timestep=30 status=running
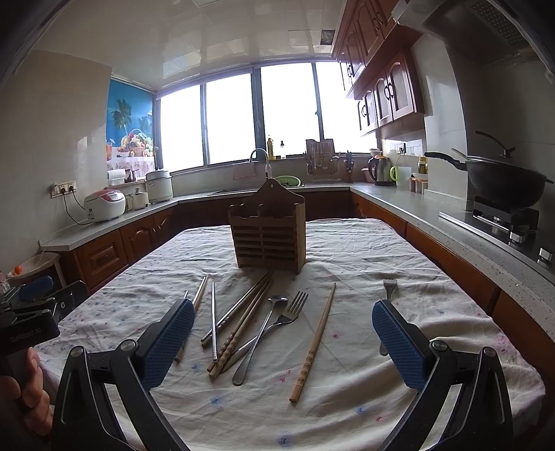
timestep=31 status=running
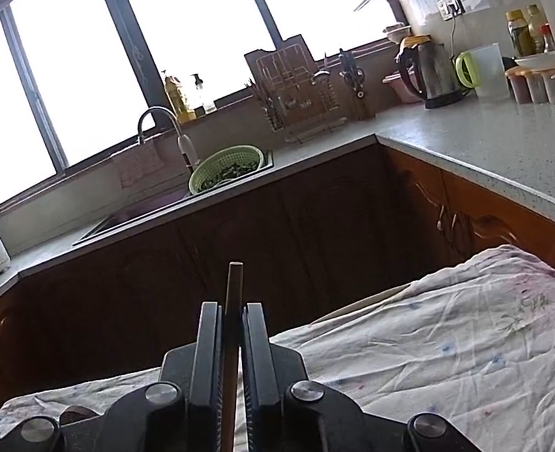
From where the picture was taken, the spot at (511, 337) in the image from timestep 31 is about 32.3 cm away.
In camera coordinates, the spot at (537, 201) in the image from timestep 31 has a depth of 44.6 cm.
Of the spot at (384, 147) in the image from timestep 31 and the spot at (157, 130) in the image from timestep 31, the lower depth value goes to the spot at (384, 147) in the image from timestep 31.
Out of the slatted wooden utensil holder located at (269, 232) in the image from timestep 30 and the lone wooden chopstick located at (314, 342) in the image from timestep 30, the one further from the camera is the slatted wooden utensil holder.
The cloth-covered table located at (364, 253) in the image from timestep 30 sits 48.1 cm from the camera.
